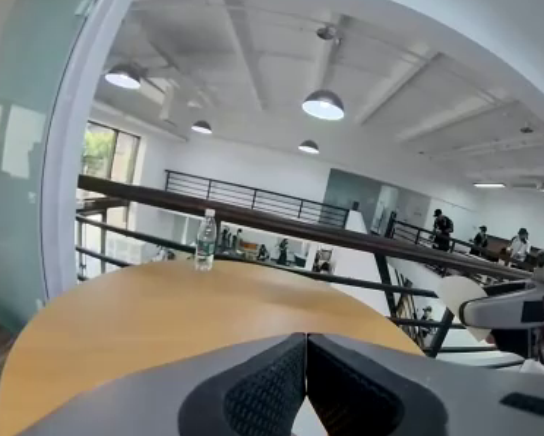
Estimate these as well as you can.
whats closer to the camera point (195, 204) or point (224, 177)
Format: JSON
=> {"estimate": "point (195, 204)"}
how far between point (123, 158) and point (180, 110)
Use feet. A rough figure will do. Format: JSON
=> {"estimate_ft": 8}
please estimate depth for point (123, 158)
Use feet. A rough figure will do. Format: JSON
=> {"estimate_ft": 18}
